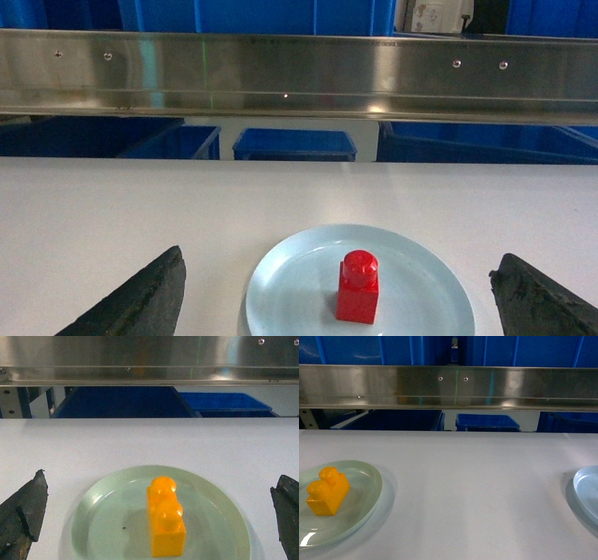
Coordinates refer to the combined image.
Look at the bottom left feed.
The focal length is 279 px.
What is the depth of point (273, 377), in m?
0.46
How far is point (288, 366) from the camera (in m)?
0.45
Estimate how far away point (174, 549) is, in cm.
27.0
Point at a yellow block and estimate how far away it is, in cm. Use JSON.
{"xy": [165, 517], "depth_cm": 25.7}
